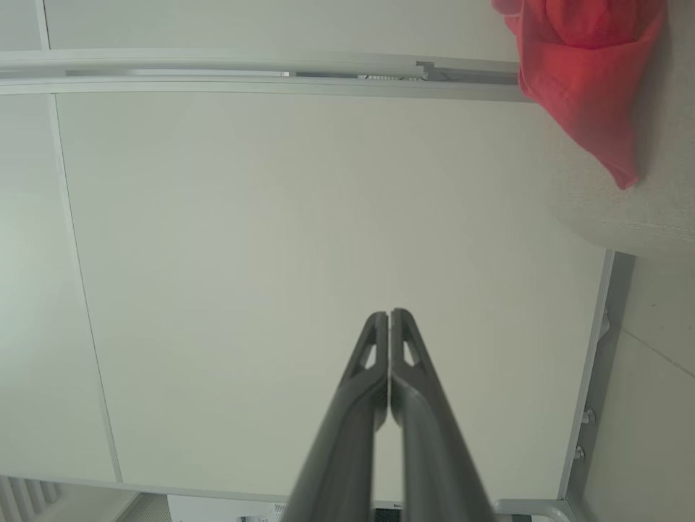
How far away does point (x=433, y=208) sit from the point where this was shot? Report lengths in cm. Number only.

74.9

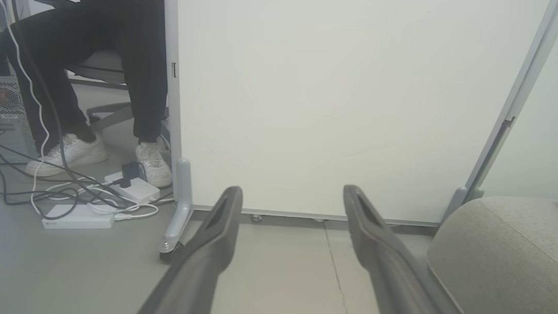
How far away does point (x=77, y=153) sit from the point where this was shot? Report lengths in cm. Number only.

114.5

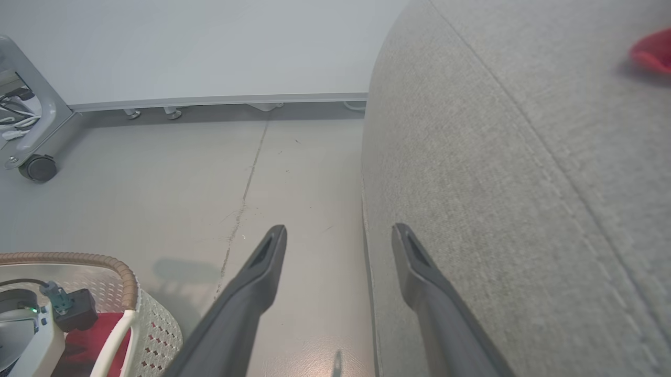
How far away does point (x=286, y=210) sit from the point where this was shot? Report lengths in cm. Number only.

49.8

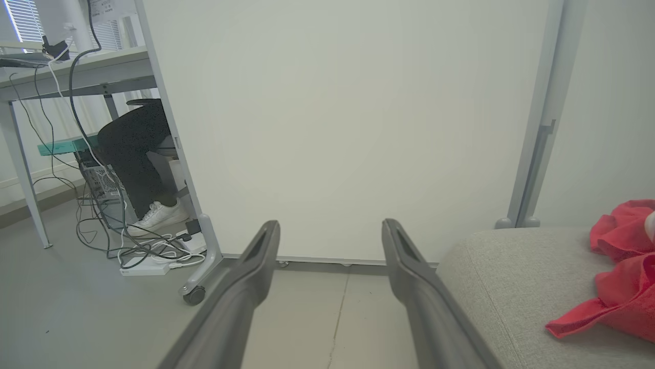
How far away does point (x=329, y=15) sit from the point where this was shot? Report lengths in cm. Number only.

57.8

